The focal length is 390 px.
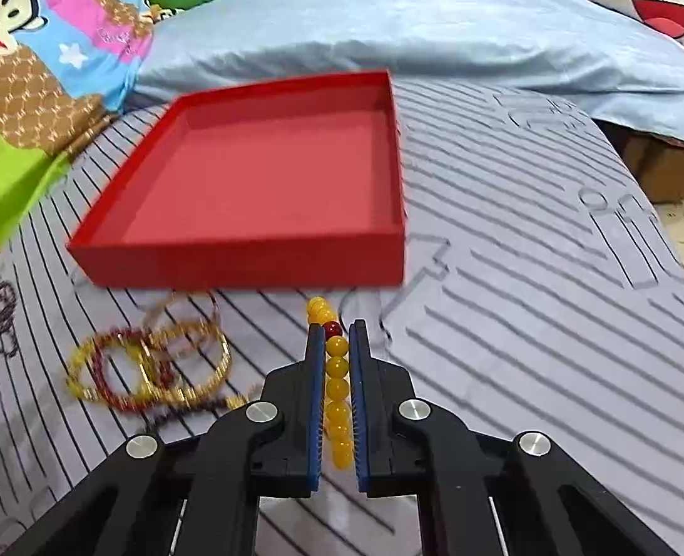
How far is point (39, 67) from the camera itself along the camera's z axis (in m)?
0.402

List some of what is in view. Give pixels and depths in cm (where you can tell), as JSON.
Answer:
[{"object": "red tray", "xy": [268, 252], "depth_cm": 21.7}, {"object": "yellow bead bracelet", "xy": [336, 384]}, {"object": "striped sheet", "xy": [524, 321], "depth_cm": 21.3}]

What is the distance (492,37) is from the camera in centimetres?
46.0

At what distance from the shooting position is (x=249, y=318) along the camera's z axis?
0.788 feet

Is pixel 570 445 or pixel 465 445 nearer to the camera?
pixel 465 445

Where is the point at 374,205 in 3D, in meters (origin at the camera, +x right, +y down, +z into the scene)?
(0.025, -0.054, 0.289)

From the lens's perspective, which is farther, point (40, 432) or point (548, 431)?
point (40, 432)

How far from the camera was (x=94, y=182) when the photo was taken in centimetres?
37.4

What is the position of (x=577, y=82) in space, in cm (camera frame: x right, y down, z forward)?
(35.5, -28.1, 44.5)

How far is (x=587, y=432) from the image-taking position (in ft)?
0.539

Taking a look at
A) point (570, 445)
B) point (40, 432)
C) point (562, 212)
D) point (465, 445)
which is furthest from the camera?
point (562, 212)

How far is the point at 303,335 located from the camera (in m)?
0.229

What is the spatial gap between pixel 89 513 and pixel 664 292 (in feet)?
1.025

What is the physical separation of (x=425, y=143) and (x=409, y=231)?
4.65 inches

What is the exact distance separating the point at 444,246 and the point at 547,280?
0.075m

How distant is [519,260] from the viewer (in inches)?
9.47

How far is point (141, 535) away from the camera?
0.047 m

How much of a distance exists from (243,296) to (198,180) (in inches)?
6.09
